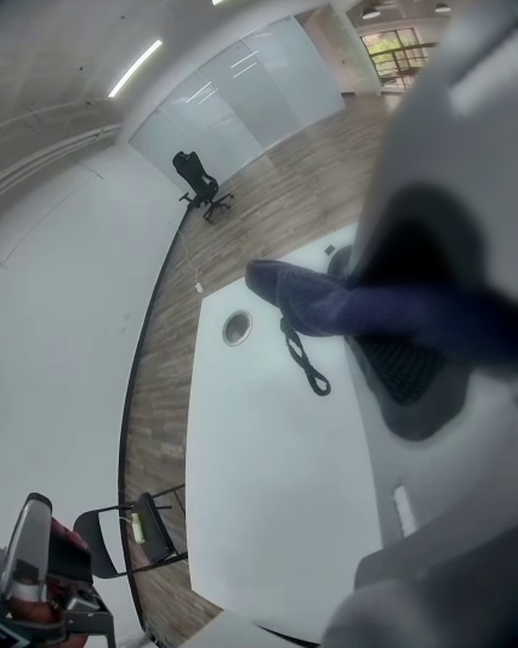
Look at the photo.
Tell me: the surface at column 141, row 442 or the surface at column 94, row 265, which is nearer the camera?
the surface at column 141, row 442
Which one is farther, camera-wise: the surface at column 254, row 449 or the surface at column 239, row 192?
the surface at column 239, row 192
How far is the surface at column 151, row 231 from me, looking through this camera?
272 cm
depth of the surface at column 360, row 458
14 cm
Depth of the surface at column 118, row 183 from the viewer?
217 cm
